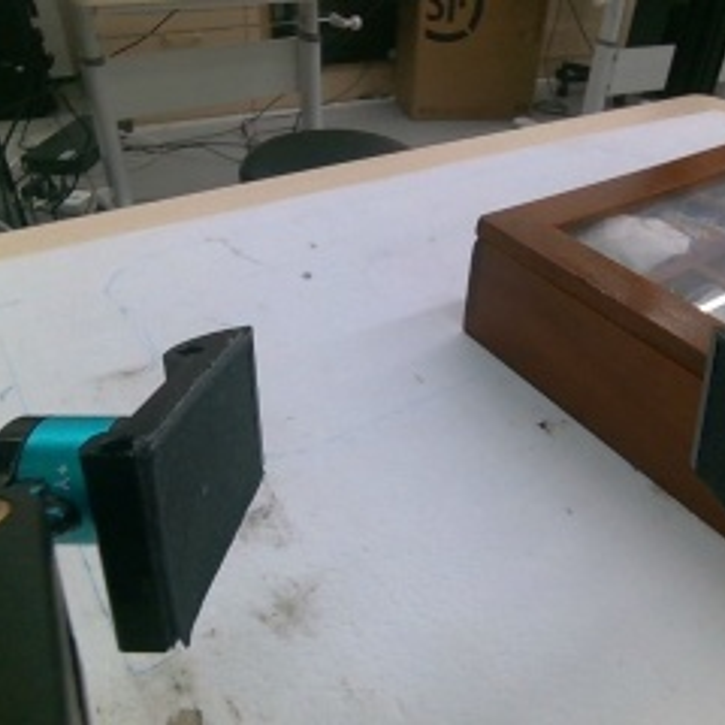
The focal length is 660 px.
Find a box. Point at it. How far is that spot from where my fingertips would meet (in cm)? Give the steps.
Where the fingertips would meet: at (476, 405), depth ≈ 11.4 cm
Box: at (466, 40), depth ≈ 257.0 cm
Ahead = object depth − fingertip depth = 257.0 − 11.4 = 245.6 cm
Right of the fingertips ≈ 17.3 cm
Down from the fingertips ≈ -127.3 cm
Distance = √(ahead² + right² + down²) = √(245.6² + 17.3² + (-127.3)²) = 277.2 cm
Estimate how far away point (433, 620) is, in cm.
19.8
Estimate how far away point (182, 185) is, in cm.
205.2
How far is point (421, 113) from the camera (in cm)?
269.8
